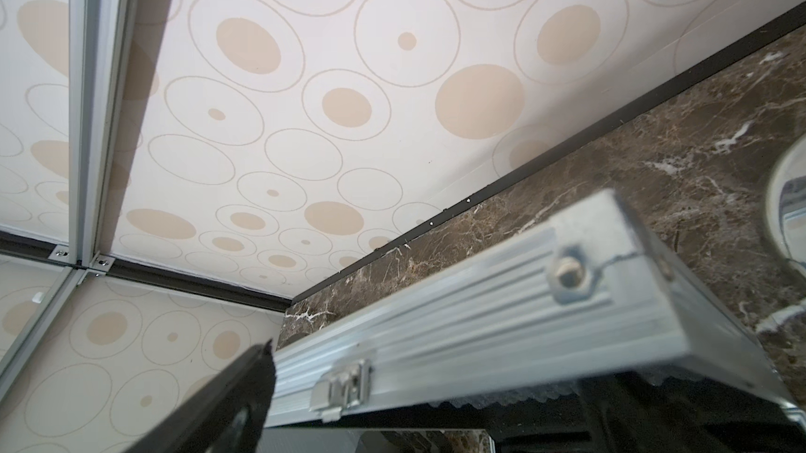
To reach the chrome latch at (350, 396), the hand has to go left.
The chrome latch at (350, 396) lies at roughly 4.1 inches from the camera.
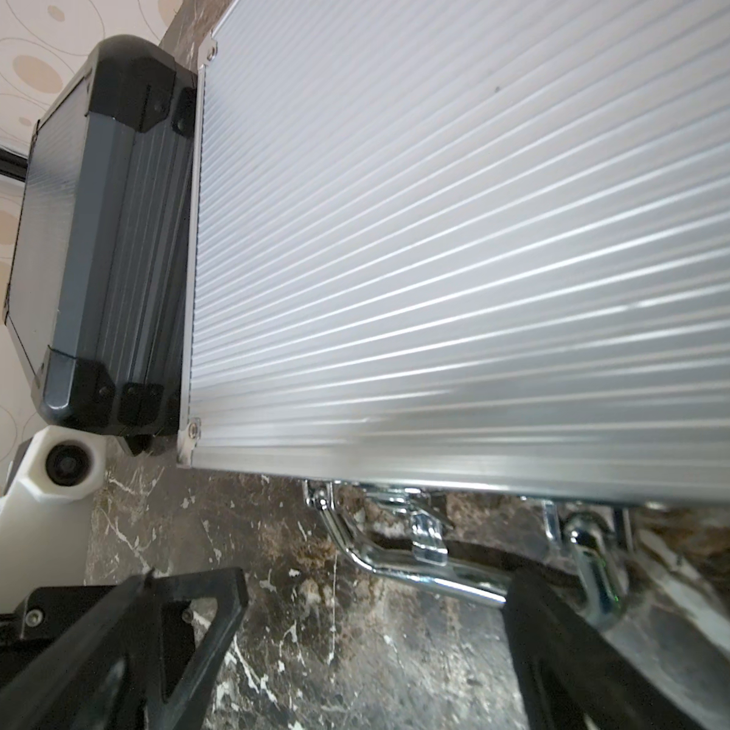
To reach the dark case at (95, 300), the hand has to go left.
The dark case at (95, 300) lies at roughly 9.4 inches from the camera.
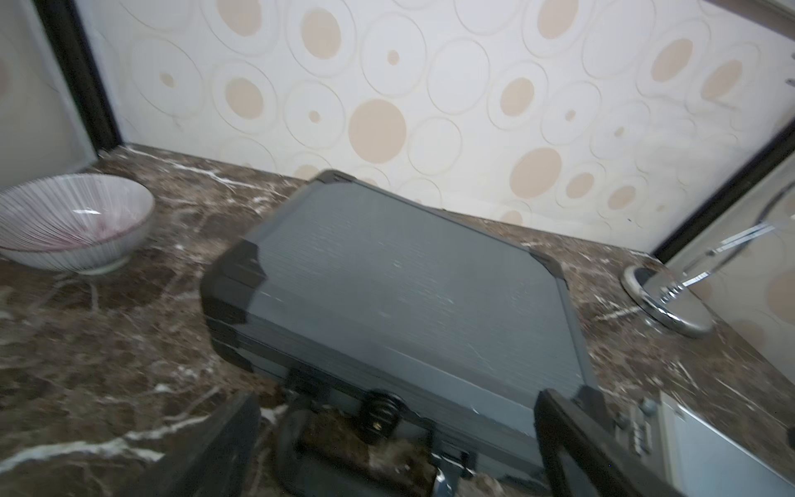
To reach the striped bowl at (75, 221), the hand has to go left.
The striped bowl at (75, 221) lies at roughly 11.4 inches from the camera.
